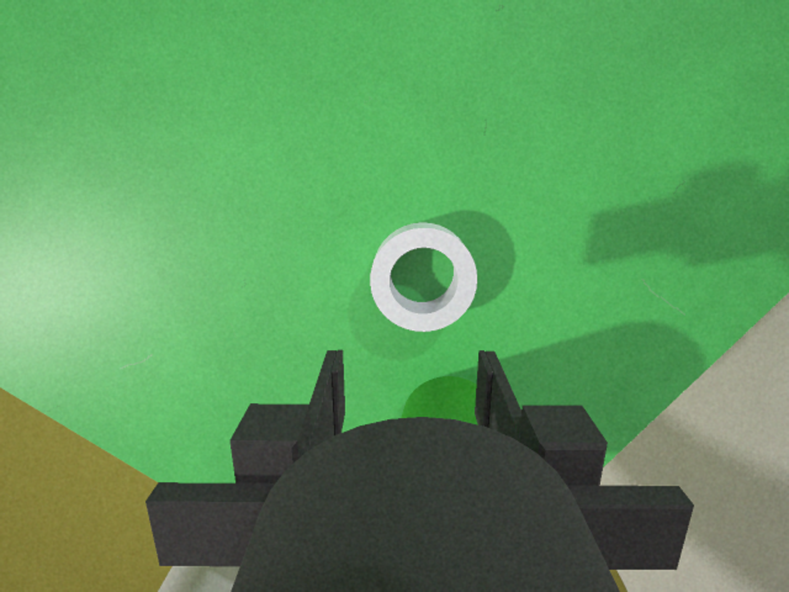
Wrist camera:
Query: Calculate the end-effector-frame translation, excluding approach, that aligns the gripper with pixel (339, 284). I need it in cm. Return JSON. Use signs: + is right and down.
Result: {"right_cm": -3.4, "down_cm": -0.2}
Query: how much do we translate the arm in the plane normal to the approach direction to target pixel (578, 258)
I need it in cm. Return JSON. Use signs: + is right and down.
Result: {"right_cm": 8.6, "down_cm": -1.6}
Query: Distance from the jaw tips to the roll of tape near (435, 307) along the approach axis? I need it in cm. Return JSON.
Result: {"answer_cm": 8.2}
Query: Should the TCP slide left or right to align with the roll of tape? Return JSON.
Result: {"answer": "right"}
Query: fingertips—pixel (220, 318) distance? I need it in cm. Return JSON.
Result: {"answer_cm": 13.8}
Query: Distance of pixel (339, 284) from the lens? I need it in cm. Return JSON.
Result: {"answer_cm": 23.6}
